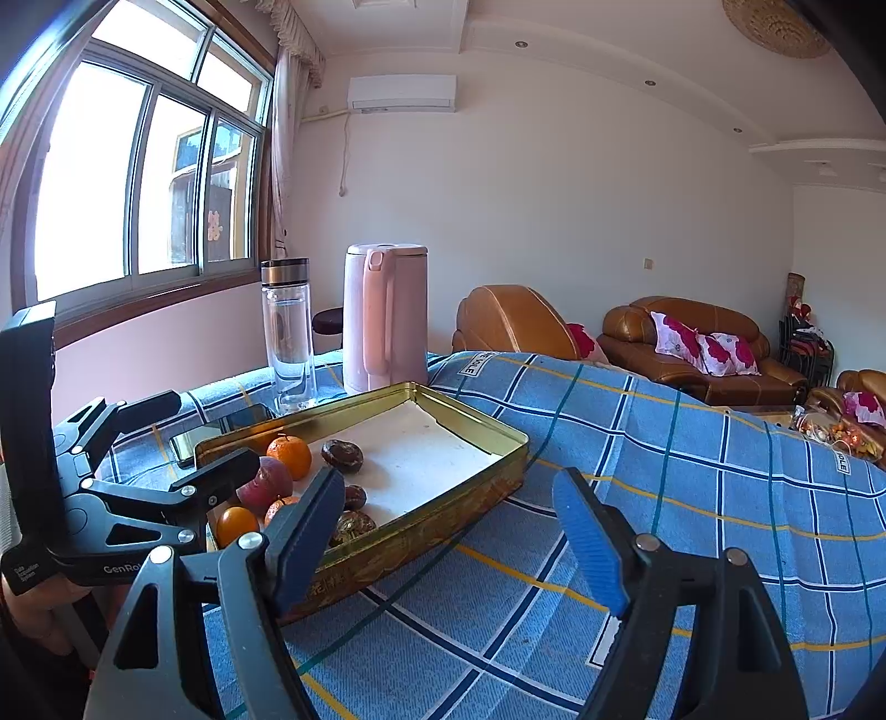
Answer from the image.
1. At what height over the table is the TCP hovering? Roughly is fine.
0.13 metres
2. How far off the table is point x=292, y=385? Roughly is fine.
0.05 metres
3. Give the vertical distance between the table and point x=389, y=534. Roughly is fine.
0.04 metres
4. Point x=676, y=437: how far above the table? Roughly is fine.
0.03 metres
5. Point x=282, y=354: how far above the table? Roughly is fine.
0.09 metres
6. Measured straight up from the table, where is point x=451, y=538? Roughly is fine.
0.00 metres
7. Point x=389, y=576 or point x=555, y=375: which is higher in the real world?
Point x=555, y=375
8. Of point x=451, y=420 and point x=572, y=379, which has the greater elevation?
Point x=572, y=379
